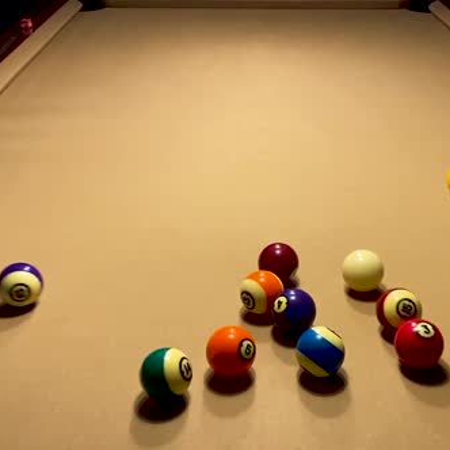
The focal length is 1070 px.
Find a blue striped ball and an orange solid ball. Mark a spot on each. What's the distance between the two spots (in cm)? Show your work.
Blue striped ball: at (320, 351), depth ≈ 116.1 cm
Orange solid ball: at (231, 351), depth ≈ 116.4 cm
Difference across the image ≈ 9.7 cm
Depth difference = 116.4 − 116.1 = 0.3 cm
Distance = √(difference across the image² + depth difference²) = √(9.7² + 0.3²) = 9.7 cm
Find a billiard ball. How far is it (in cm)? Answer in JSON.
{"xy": [419, 344], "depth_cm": 117.5}
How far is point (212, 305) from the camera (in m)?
1.309
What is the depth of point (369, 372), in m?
1.190
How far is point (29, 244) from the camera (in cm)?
145.6
